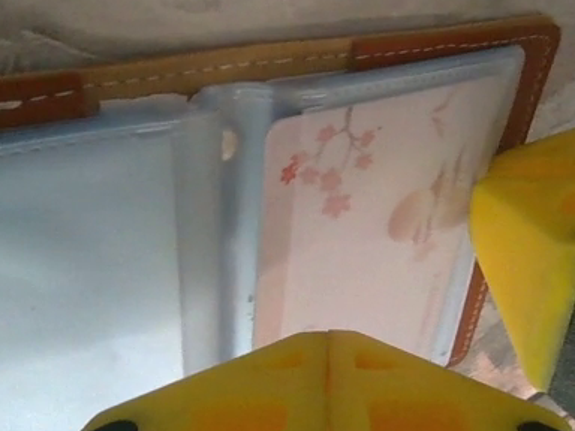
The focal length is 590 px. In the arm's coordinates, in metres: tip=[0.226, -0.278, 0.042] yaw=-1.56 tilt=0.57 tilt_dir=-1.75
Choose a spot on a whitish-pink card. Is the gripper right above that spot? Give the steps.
Whitish-pink card: at (381, 217)
Going straight down, the gripper lands at: (266, 283)
Error right in the image: about 0.026 m
Error up in the image: about 0.005 m
Image right, in the arm's axes = (cos(yaw), sin(yaw)) = (cos(-1.56), sin(-1.56)) = (0.011, -1.000)
Image up, in the arm's axes = (-sin(yaw), cos(yaw)) = (1.000, 0.011)
Move = error right * image right + error up * image up = 0.026 * (0.011, -1.000) + 0.005 * (1.000, 0.011) = (0.005, -0.026) m
New position = tip + move = (0.226, -0.278) + (0.005, -0.026) = (0.231, -0.304) m
Distance to move = sqrt(0.005^2 + (-0.026)^2) = 0.026 m
Lined up (within 0.02 m)? 0.026 >= 0.02, so no
